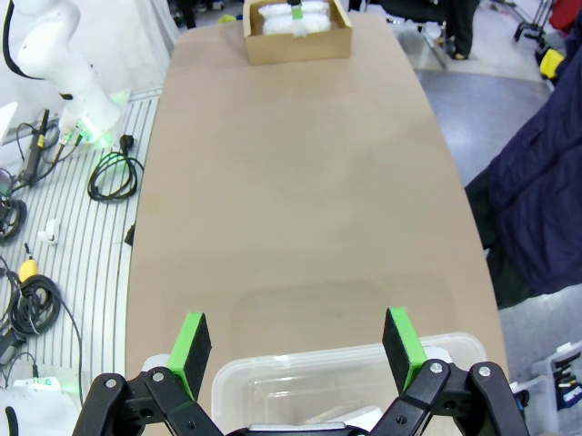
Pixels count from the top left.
Q: Please tell me whether point <133, 66> or point <285, 410> is farther from the camera.
A: Point <133, 66> is the more distant one.
Q: Tell me: point <230, 381> or point <360, 204>, which is nearer the camera?
A: Point <230, 381>, I think.
Q: What's the camera's distance to point <338, 203>? Give it in cm.
A: Approximately 54.8 centimeters.
Q: What's the camera depth reading for point <412, 58>? Give it in cm.
A: It's 204.8 centimeters away.
